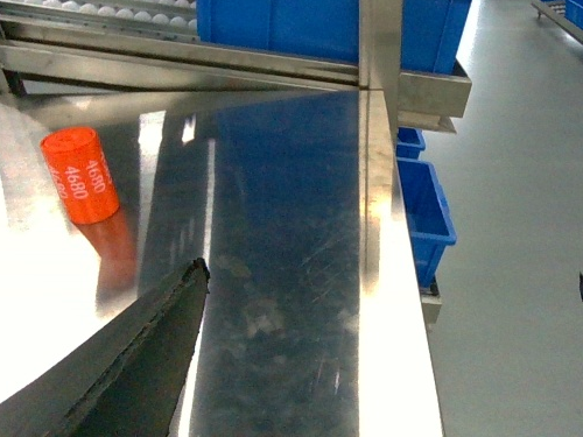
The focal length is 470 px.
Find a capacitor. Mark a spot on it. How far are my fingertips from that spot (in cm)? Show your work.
Where the fingertips would meet: pixel (391, 272), depth ≈ 10.1 cm
Capacitor: pixel (81, 174), depth ≈ 42.3 cm
Forward = object depth - fingertip depth = 42.3 - 10.1 = 32.2 cm
Right of the fingertips ≈ -25.5 cm
Down from the fingertips ≈ -1.6 cm
Total distance = √(forward² + right² + down²) = √(32.2² + (-25.5)² + (-1.6)²) = 41.1 cm
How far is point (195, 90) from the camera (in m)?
0.76
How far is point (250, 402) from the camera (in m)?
0.29
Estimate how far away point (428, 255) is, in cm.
107.8
